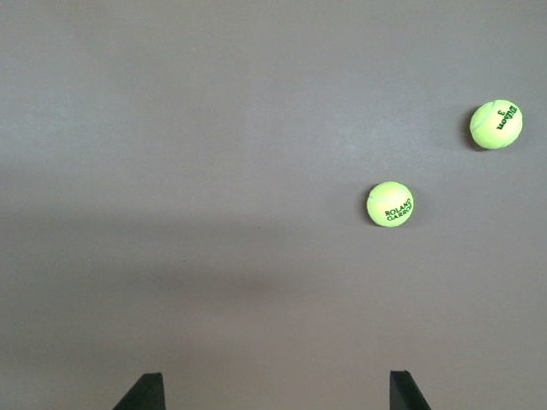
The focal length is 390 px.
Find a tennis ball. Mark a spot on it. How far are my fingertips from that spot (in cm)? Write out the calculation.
Where the fingertips would meet: at (277, 378), depth ≈ 16.4 cm
Tennis ball: at (496, 121), depth ≈ 53.3 cm
Ahead = object depth − fingertip depth = 53.3 − 16.4 = 36.9 cm
Right of the fingertips ≈ 28.3 cm
Down from the fingertips ≈ -22.5 cm
Straight-line distance = √(ahead² + right² + down²) = √(36.9² + 28.3² + (-22.5)²) = 51.7 cm
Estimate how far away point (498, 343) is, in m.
0.650
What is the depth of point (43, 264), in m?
0.645
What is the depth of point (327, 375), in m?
0.668
